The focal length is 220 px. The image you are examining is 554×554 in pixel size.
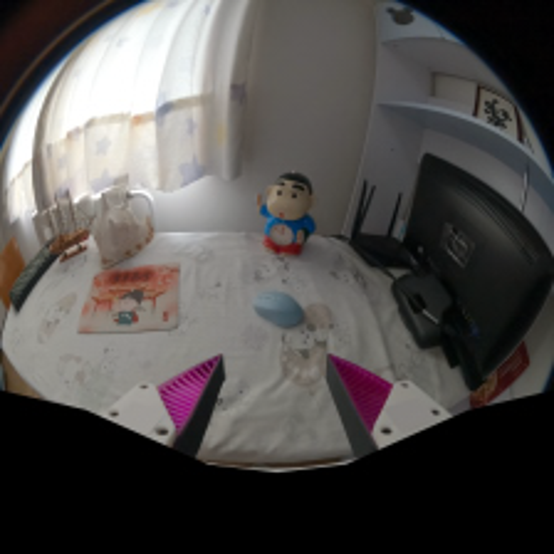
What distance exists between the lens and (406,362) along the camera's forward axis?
1.202 feet

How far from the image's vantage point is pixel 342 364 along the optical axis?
0.421 feet

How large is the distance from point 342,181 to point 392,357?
2.228 feet

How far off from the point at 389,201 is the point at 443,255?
19.74 inches

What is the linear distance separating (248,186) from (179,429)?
0.834 metres

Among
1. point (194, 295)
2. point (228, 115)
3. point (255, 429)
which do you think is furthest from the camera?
point (228, 115)

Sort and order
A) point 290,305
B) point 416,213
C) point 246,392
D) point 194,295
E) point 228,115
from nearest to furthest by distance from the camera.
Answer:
point 246,392 → point 290,305 → point 194,295 → point 416,213 → point 228,115

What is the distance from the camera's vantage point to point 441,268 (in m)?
0.403

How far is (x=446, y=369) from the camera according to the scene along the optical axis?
346 millimetres

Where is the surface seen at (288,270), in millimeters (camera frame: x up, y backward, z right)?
(13, -541, 27)

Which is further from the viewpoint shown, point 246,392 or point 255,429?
point 246,392

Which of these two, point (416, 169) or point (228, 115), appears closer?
point (228, 115)

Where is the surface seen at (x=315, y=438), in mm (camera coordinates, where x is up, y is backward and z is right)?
(-246, -252, 57)

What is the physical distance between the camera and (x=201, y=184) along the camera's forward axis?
0.759 meters

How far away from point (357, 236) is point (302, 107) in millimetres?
506

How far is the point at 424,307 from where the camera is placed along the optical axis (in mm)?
399

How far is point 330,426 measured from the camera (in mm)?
269

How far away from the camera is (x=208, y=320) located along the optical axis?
1.315 feet

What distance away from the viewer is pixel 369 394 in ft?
0.296

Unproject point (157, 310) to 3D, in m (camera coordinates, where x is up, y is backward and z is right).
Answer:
(-0.071, -0.394, -0.248)

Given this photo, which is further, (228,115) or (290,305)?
(228,115)

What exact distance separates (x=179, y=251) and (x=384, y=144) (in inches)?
32.08

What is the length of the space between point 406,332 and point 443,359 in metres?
0.132
